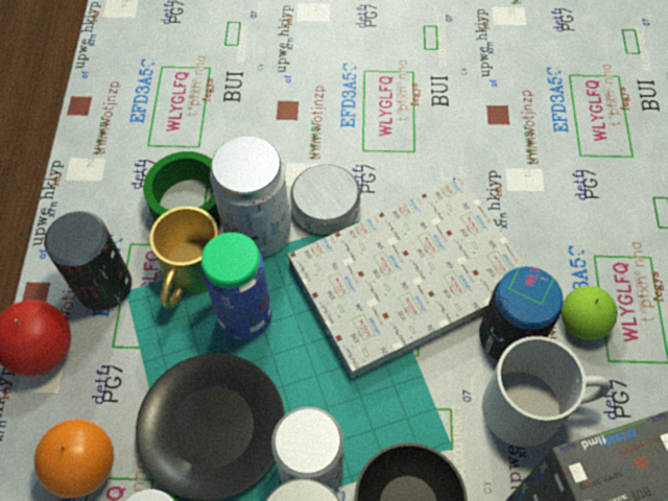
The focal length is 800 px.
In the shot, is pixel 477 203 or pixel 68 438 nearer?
pixel 68 438

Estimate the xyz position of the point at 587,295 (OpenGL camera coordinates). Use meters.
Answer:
(0.276, -0.050, -0.874)

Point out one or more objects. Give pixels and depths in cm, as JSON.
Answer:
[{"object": "jar", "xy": [520, 309], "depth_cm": 80.3}, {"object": "can", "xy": [325, 198], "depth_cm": 95.8}, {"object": "book", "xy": [404, 275], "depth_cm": 91.8}]

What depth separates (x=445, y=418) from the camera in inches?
34.07

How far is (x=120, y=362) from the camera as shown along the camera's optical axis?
89.8cm

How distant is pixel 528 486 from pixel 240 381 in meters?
0.36

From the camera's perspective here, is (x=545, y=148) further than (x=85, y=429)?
Yes

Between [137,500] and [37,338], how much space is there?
0.21 metres

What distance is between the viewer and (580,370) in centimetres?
78.6

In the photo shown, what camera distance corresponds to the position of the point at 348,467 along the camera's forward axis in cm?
84.1

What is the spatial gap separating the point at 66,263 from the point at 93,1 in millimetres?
512

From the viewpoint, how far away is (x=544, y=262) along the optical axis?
0.95m

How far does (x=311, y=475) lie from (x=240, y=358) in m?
0.20

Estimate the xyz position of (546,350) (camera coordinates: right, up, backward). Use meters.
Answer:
(0.218, -0.102, -0.820)

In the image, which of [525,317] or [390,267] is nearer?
[525,317]

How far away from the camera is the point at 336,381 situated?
0.89 meters

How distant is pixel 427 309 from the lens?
898 millimetres

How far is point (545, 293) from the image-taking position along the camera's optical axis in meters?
0.81
